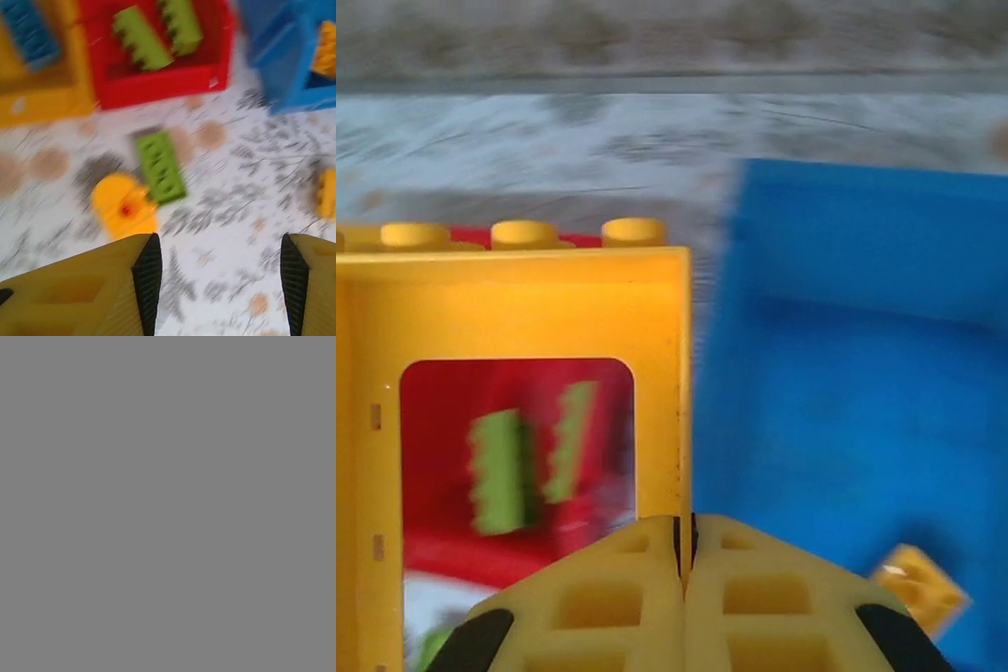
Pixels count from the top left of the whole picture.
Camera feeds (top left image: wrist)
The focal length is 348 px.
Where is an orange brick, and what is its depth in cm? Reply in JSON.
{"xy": [329, 49], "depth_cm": 38.5}
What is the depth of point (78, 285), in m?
0.07
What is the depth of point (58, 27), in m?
0.32
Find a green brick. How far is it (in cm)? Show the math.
Position in the image: (160, 167)
Opposite edges: (149, 133), (170, 201)
Apparent span = √((170 − 149)² + (201 − 133)²) = 71 px
True span ≈ 6.4 cm
Depth = focal length × true span ÷ apparent span = 348 × 6.4 ÷ 71 = 31.4 cm
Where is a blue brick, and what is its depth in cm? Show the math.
Position in the image: (27, 29)
Opposite edges: (11, 38), (44, 21)
Apparent span = √((44 − 11)² + (38 − 21)²) = 37 px
True span ≈ 3.1 cm
Depth = focal length × true span ÷ apparent span = 348 × 3.1 ÷ 37 = 29.2 cm
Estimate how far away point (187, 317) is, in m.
0.29
